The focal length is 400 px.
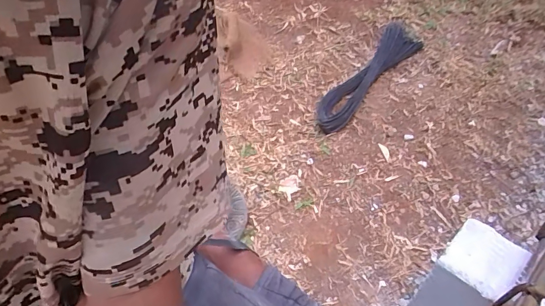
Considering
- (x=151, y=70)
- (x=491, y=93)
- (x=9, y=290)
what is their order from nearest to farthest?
(x=151, y=70), (x=9, y=290), (x=491, y=93)

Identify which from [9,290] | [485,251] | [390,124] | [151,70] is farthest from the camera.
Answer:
[390,124]

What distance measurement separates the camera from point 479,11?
4.284 feet

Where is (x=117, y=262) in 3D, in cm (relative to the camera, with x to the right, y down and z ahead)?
(-9.2, 6.5, 23.3)

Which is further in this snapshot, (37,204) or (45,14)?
(37,204)

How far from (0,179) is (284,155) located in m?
0.732

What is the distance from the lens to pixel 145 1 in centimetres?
17.7

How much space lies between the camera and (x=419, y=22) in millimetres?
1215

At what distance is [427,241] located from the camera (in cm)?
78.4

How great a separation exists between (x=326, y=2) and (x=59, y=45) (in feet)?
3.877

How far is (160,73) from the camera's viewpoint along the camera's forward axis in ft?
0.687

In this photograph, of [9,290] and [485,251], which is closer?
[9,290]

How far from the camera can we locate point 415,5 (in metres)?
1.269

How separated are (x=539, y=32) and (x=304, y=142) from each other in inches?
35.89

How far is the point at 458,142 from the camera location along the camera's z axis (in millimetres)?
950

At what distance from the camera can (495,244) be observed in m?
0.558

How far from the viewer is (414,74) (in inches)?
43.05

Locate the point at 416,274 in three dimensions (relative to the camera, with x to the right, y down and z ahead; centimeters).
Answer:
(26.8, 22.6, 73.8)

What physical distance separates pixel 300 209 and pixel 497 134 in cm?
55.3

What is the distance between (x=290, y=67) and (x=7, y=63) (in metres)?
0.933

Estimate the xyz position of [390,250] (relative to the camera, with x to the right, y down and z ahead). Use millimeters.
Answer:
(228, 189, 766)

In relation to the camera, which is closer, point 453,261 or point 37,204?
point 37,204

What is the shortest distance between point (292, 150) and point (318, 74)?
0.252 metres
